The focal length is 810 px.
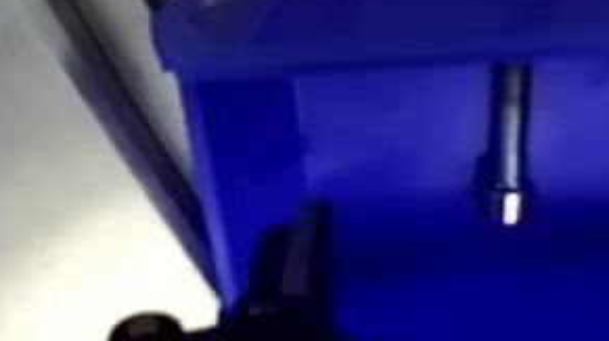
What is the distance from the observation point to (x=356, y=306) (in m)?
0.23

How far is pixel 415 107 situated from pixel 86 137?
0.10 m

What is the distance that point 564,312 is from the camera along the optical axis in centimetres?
21.4

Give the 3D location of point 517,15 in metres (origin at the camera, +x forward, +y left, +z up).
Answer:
(0.154, -0.042, 0.031)

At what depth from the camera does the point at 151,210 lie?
23.9 centimetres

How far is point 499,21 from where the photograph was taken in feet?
0.49

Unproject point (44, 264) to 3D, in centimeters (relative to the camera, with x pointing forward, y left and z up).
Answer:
(25.2, 8.5, -3.1)

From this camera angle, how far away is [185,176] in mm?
243

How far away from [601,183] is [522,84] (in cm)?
4.4

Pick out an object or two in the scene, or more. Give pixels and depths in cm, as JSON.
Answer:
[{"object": "slim metal bolt", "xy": [509, 145], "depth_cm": 21.7}, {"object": "blue bin", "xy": [239, 120], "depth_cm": 20.2}]

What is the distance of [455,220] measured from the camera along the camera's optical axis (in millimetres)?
239

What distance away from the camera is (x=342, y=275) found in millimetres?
243

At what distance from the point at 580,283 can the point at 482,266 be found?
0.03 metres

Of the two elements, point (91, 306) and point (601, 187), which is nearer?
point (601, 187)

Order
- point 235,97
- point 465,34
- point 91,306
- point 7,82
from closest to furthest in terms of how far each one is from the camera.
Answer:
point 465,34, point 235,97, point 7,82, point 91,306

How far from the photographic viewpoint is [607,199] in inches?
9.06

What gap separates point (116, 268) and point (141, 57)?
6.8 centimetres

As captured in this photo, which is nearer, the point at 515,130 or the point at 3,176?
the point at 515,130
